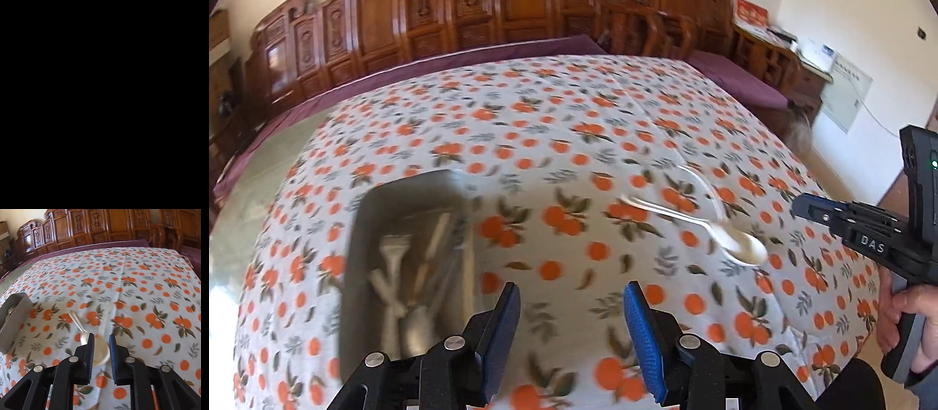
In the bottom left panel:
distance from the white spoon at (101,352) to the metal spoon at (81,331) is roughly 7.0 centimetres
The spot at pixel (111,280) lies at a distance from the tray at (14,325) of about 33.5 centimetres.
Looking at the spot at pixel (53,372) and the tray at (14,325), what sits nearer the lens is the spot at pixel (53,372).
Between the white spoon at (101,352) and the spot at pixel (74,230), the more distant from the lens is the spot at pixel (74,230).
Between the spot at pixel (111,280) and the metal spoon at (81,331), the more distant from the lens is the spot at pixel (111,280).
